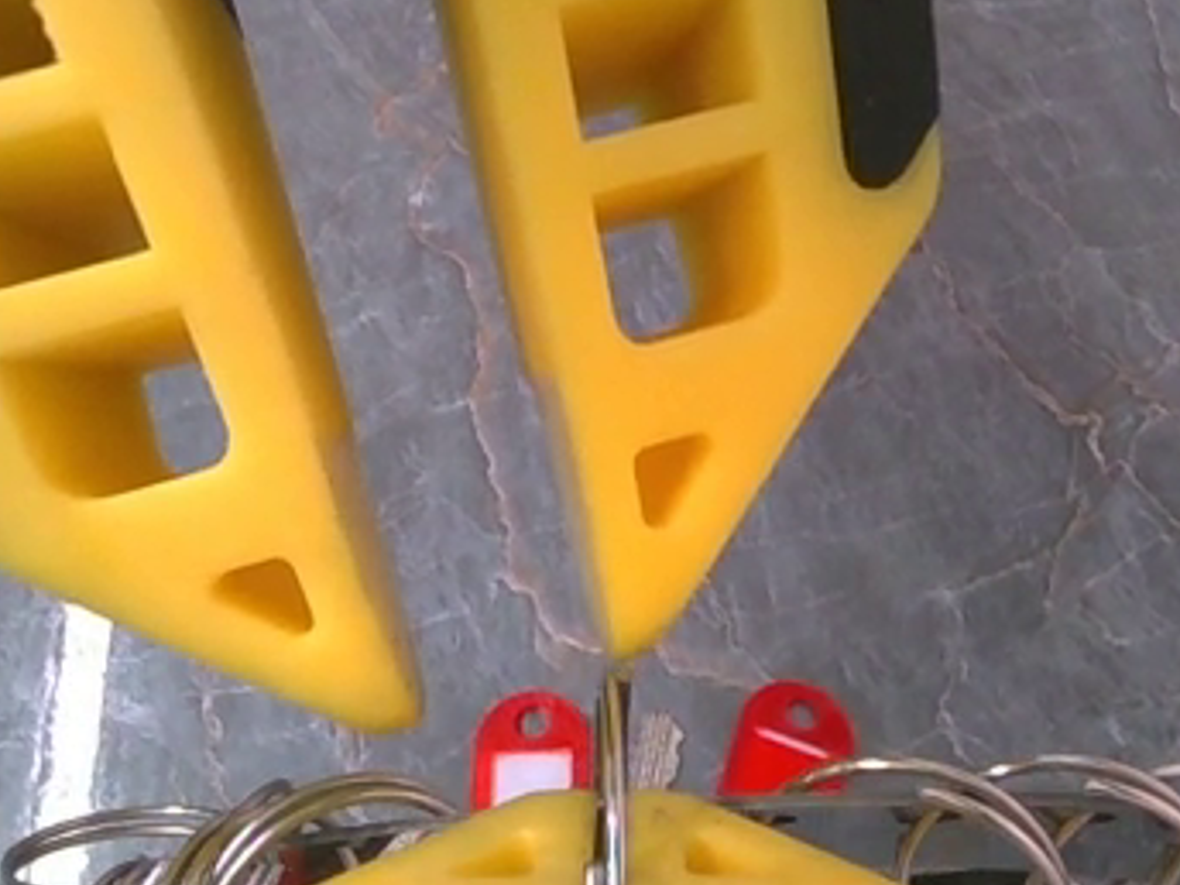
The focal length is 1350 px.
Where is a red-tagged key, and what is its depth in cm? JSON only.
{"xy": [794, 728], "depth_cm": 24.1}
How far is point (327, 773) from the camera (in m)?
0.24
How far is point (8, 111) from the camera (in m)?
0.07
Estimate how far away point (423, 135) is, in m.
0.32
